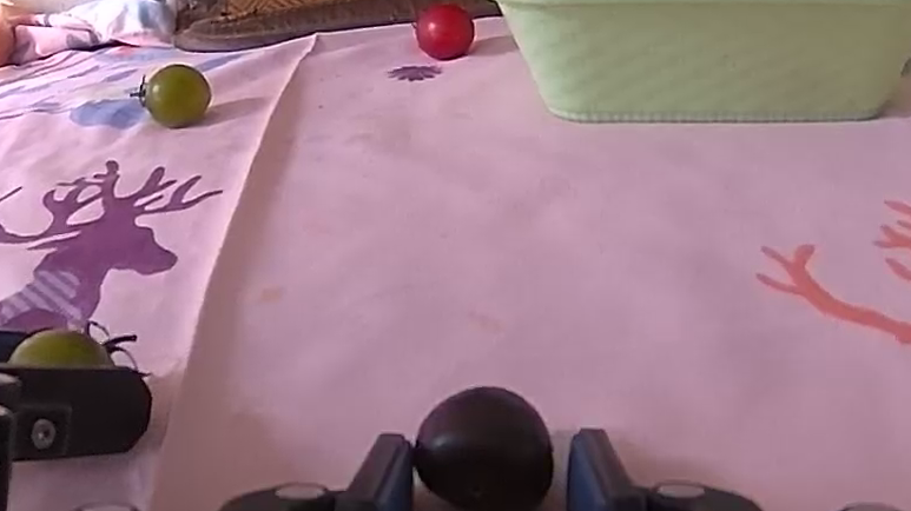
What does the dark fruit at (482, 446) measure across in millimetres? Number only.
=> 23
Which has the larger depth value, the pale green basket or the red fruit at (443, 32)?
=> red fruit
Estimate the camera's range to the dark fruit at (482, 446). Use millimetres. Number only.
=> 136
